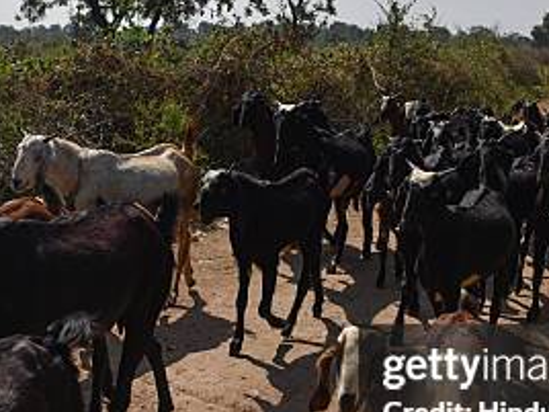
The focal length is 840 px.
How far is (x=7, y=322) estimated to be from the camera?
16.7 ft

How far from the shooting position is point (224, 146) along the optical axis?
17.1m

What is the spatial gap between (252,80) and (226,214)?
10094mm

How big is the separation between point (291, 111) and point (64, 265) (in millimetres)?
6465

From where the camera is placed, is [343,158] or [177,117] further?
[177,117]

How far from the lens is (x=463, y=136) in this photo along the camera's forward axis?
12.2 meters

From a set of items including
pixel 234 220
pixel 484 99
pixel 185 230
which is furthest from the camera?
pixel 484 99

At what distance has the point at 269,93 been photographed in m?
18.2

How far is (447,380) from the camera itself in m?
4.98

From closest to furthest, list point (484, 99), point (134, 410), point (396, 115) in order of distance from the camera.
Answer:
point (134, 410) → point (396, 115) → point (484, 99)

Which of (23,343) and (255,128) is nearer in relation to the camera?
(23,343)

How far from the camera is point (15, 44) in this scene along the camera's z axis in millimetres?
17974

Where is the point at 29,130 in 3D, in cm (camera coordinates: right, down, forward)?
(-391, -121, 1342)

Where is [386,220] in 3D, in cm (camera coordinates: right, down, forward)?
(144, 19, 1097)

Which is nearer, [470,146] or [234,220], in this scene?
[234,220]

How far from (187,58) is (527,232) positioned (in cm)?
977

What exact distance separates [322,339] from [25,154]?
146 inches

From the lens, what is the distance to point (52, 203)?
365 inches

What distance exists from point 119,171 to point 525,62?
124 feet

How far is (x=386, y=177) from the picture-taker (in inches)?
423

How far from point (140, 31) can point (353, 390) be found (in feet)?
49.4

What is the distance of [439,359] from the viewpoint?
503cm

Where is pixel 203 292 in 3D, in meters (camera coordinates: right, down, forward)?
(-0.87, 1.06, 10.34)
